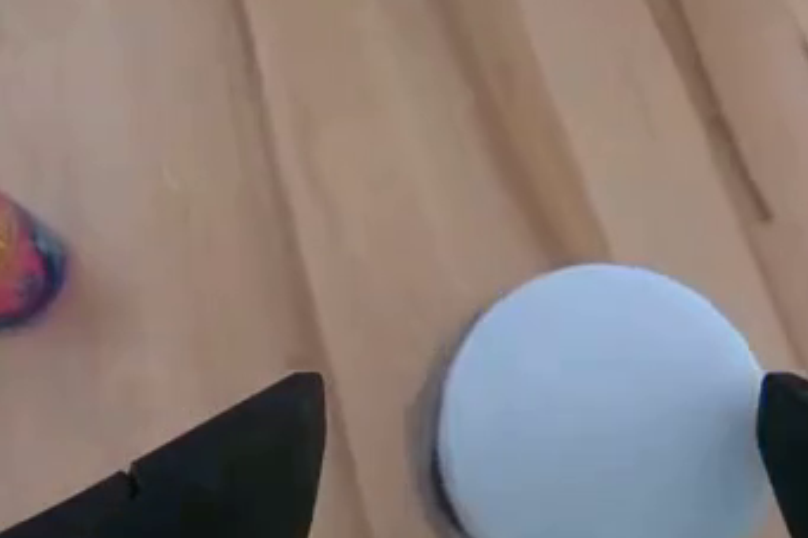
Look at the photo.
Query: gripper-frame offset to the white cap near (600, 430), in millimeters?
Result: Right: 7 mm / down: 5 mm / forward: 0 mm.
